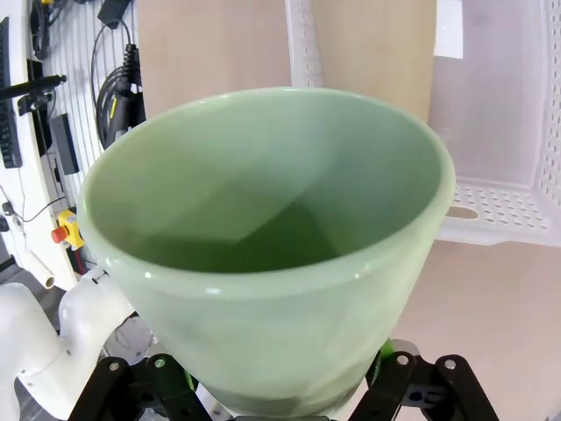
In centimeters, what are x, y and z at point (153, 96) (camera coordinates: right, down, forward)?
(-14.8, -14.5, 32.5)

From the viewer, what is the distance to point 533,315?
0.262 m

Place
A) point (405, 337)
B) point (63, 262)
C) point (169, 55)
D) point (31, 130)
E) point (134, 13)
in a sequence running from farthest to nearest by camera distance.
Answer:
point (63, 262), point (31, 130), point (134, 13), point (405, 337), point (169, 55)

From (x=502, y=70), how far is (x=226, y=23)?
0.252 metres

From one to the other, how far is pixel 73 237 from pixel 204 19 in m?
0.662

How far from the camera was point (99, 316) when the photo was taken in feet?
1.518

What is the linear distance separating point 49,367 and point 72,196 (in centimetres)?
50.8

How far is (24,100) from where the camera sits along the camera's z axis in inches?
21.60

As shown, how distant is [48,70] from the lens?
570 mm

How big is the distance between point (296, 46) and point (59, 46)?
2.299 ft

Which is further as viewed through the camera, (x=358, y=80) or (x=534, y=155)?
(x=534, y=155)

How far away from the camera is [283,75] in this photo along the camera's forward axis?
0.266 metres

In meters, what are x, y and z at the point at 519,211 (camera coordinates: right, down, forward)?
(0.186, -0.008, 0.201)

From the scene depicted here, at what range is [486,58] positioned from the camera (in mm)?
195

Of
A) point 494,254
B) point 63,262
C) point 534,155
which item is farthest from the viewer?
point 63,262

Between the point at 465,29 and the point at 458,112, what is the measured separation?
0.072m

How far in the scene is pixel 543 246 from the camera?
233mm

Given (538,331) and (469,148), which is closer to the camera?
(469,148)

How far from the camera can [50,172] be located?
2.240 feet

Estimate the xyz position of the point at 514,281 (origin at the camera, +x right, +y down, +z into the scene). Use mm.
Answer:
(236, 60, 258)

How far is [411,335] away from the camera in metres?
0.331

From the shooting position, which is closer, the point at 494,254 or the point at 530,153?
the point at 530,153

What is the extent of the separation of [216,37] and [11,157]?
31.20 inches
